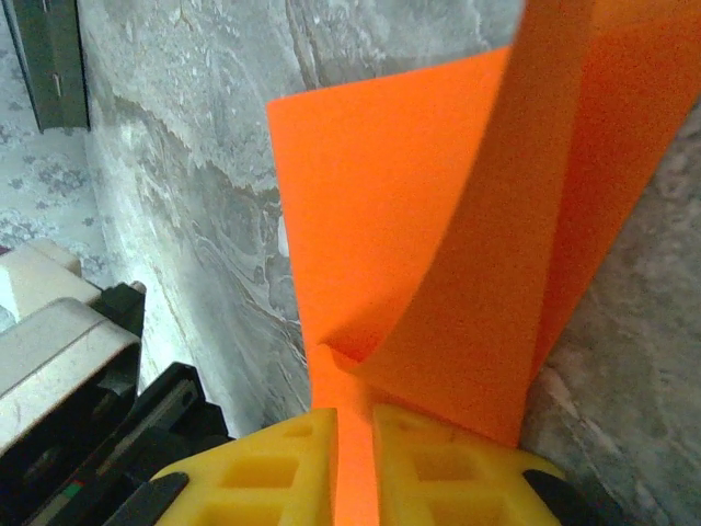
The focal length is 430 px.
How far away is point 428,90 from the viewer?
66 millimetres

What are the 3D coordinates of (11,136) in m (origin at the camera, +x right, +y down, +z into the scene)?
(-0.394, -0.147, 0.490)

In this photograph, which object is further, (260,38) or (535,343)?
(260,38)

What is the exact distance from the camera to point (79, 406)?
0.324ft

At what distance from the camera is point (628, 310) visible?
0.05 metres

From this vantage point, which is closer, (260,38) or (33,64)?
(260,38)

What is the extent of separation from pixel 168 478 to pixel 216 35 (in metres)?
0.12

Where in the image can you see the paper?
(438, 241)

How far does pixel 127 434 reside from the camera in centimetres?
14.9

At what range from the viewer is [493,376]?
6.6cm

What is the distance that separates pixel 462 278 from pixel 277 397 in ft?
0.38

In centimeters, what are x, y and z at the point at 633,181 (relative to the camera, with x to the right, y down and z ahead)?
(3.1, -0.9, 4.7)

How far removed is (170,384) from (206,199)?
76 millimetres

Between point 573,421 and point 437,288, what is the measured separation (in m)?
0.03

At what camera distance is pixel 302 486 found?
0.06m

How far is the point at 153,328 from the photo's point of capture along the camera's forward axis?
14.79 inches

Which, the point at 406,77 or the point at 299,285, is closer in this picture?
the point at 406,77

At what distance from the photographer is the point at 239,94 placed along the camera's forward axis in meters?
0.13
